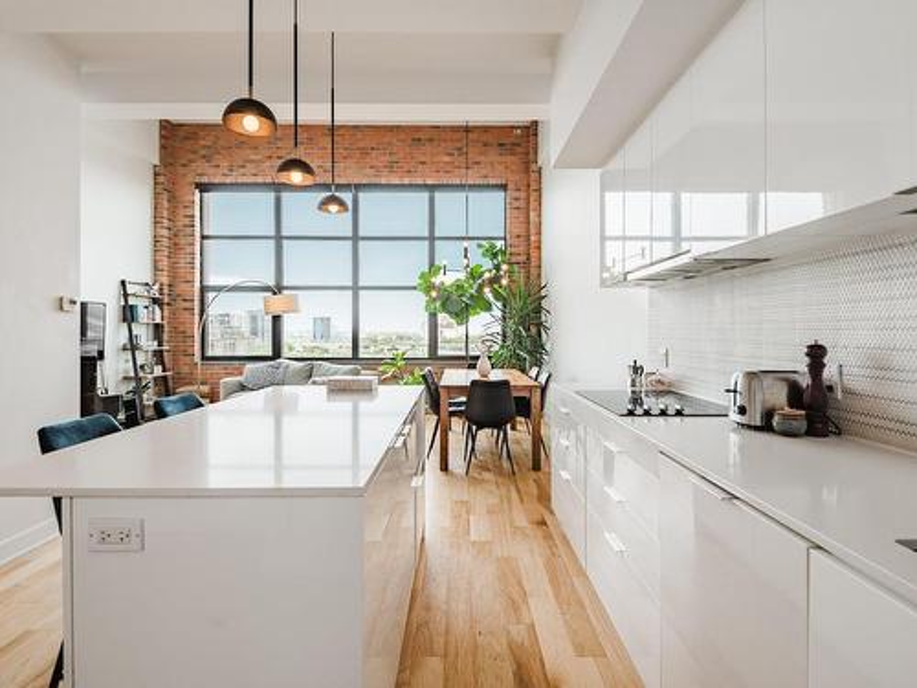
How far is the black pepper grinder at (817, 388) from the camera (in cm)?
190.2
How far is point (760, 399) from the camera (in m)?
2.002
